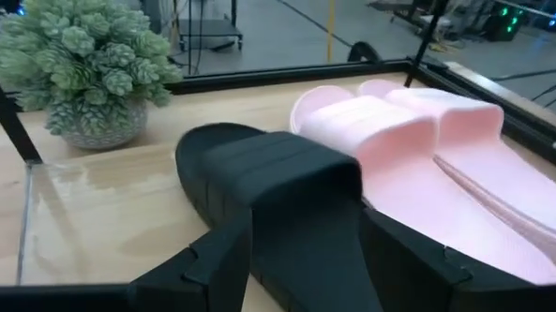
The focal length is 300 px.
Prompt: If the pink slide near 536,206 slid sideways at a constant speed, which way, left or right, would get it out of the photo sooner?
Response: right

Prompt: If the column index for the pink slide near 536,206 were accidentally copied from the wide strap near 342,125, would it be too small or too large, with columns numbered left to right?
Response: too small

